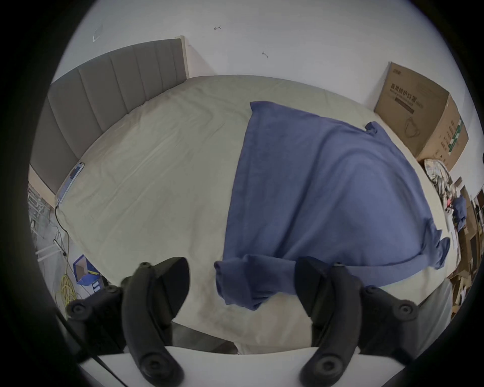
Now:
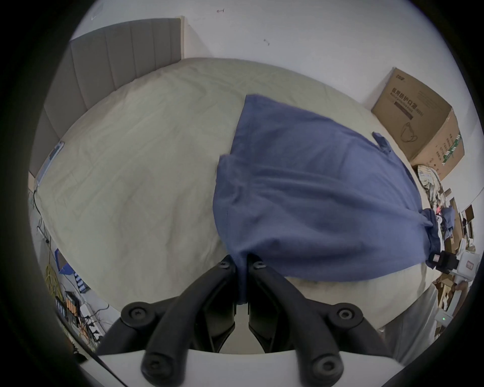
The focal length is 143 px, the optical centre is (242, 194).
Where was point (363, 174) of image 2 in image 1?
[362, 179]
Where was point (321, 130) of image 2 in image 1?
[321, 141]
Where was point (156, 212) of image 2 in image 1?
[179, 224]
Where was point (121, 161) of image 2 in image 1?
[144, 183]
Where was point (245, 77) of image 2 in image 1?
[248, 95]
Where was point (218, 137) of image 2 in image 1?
[227, 159]
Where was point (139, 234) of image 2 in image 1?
[165, 243]
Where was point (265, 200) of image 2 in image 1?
[268, 211]
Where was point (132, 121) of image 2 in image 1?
[149, 145]
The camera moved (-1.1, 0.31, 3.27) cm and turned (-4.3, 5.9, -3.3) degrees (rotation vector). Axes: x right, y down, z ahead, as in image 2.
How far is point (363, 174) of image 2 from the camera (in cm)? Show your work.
Same point in image 1: (362, 179)
Lens distortion: too large to triangulate
Estimated depth ≈ 20.7 cm
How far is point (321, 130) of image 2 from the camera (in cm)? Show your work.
Same point in image 1: (321, 141)
Lens distortion: too large to triangulate
Estimated depth ≈ 25.4 cm
